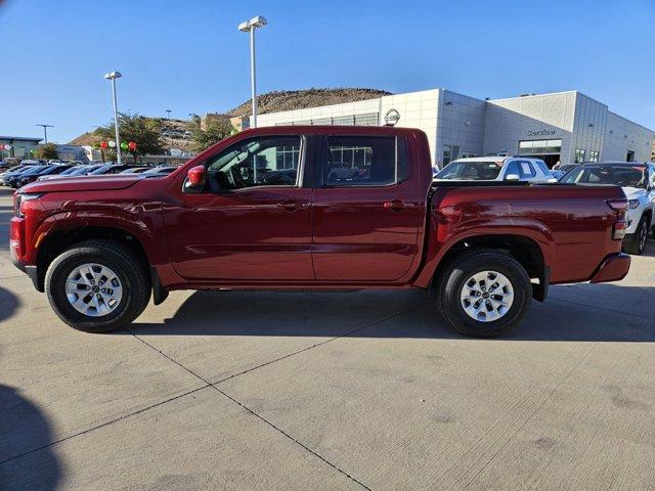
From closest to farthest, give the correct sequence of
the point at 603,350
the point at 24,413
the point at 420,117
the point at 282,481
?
the point at 282,481 → the point at 24,413 → the point at 603,350 → the point at 420,117

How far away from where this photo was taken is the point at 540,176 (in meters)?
12.3

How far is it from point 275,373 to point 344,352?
704mm

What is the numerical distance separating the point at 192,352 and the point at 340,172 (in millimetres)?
2075

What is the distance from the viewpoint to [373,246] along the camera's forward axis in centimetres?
427

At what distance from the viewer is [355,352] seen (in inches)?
159

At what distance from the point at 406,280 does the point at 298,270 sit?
105 centimetres

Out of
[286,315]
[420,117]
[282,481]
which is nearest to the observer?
[282,481]

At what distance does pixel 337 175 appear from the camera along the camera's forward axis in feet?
14.0

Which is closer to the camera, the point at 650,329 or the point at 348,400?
the point at 348,400

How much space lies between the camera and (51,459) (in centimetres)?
254

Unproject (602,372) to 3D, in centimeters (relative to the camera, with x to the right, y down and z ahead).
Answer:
(221, 102, 371)

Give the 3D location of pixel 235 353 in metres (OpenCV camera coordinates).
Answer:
(-0.79, 0.93, 3.99)

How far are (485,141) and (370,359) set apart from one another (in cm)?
4199

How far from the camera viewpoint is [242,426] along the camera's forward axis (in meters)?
2.89

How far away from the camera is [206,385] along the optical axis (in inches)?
134

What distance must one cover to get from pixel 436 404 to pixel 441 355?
874 mm

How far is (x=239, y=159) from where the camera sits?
14.1ft

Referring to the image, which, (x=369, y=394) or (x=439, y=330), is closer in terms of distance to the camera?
(x=369, y=394)

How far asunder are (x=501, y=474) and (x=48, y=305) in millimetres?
5010

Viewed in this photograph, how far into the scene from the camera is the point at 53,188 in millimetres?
4223

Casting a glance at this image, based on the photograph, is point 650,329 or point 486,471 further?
point 650,329

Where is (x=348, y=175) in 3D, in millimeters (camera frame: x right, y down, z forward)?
(195, -650, 4277)
